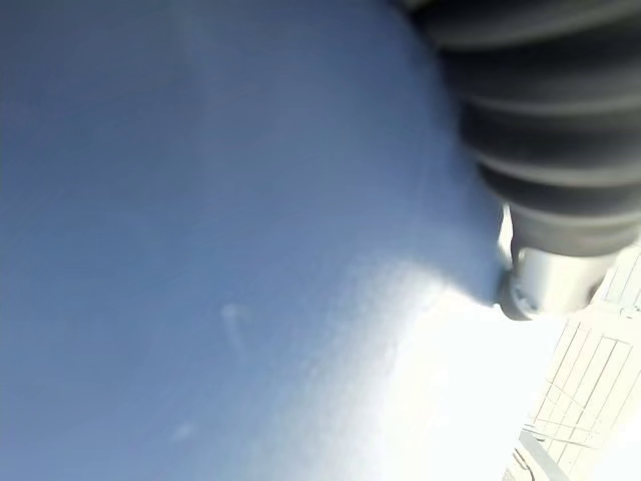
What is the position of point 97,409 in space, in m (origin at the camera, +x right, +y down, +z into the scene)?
(-0.050, 0.033, 0.068)

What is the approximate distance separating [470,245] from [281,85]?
0.065m

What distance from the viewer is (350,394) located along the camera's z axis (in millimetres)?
95

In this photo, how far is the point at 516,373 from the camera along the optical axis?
12.2 centimetres

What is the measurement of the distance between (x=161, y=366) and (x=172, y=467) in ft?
0.099

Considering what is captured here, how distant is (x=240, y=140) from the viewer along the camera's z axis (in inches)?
2.43

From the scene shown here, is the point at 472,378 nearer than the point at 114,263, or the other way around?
the point at 114,263

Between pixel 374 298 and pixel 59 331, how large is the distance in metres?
0.069

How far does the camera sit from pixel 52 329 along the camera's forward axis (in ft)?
0.198

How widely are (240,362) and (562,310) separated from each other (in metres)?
0.092

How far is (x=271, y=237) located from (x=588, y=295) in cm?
9.0

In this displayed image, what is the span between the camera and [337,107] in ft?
0.218

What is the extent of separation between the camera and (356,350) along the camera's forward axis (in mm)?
88

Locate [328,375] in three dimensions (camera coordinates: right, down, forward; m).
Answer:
(0.000, 0.032, 0.087)

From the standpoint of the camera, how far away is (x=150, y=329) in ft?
0.220

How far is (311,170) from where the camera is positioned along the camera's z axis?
68 millimetres

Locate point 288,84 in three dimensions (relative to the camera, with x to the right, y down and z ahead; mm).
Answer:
(-8, -34, 62)

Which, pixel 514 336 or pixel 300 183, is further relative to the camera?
pixel 514 336

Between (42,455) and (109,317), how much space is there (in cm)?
3.6

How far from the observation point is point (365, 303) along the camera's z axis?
0.084 metres

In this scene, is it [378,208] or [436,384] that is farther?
[436,384]
